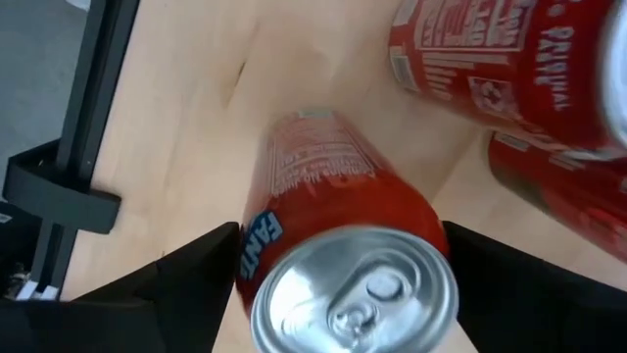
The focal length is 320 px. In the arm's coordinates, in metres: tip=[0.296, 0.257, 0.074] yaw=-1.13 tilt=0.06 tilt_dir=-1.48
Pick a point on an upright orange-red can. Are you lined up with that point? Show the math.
Upright orange-red can: pixel (333, 256)
Spot straight below the gripper: (341, 232)
Error right in the image ≈ -0.007 m
Error up in the image ≈ 0.015 m (as if seen from straight overhead; perspective puts the point's pixel below the landing spot)
Image right, in the arm's axes = (cos(yaw), sin(yaw)) = (cos(-1.13), sin(-1.13)) = (0.427, -0.904)
Image up, in the arm's axes = (-sin(yaw), cos(yaw)) = (0.904, 0.427)
Move = error right × image right + error up × image up = -0.007 × (0.427, -0.904) + 0.015 × (0.904, 0.427) = (0.011, 0.013) m
New position = tip + move = (0.296, 0.257) + (0.011, 0.013) = (0.307, 0.270) m
Length of the move = √(0.011² + 0.013²) = 0.017 m
Lined up (within 0.02 m)? 0.017 < 0.02, so yes
